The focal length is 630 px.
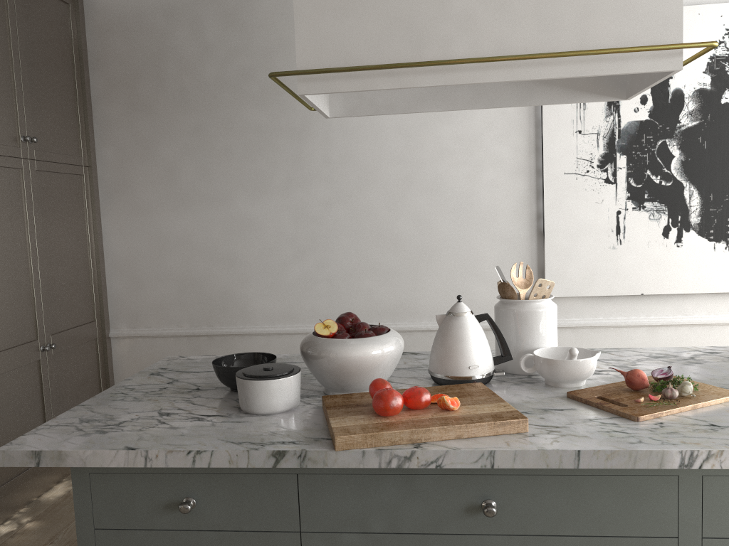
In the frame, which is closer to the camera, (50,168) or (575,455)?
(575,455)

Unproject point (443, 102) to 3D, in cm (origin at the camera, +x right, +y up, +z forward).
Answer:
(24, 51, 189)

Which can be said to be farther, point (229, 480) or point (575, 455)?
point (229, 480)

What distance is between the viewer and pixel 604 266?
3.01 m

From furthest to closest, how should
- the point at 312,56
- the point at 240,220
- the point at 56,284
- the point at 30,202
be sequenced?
1. the point at 240,220
2. the point at 56,284
3. the point at 30,202
4. the point at 312,56

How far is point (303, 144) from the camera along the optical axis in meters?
3.15

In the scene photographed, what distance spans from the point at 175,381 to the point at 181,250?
1.55 m

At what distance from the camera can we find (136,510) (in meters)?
1.41

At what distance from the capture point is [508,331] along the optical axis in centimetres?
174

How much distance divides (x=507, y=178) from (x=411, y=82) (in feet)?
5.41

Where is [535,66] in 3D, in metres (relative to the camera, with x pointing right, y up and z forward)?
(0.40, 0.49, 1.48)

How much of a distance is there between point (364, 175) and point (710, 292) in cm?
174

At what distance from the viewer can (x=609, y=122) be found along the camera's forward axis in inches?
116

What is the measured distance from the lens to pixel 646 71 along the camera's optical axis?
1457mm

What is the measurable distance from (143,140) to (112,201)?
1.18ft

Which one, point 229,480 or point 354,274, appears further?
point 354,274

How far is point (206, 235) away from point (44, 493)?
4.59 ft

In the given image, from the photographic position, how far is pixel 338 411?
4.57ft

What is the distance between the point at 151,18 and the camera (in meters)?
3.17

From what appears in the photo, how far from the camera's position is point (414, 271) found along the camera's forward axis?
10.3 feet

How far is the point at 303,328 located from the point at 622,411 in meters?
2.06

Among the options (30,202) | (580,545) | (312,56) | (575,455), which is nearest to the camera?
(575,455)

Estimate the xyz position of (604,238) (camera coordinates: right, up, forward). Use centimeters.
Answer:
(114, 16, 300)
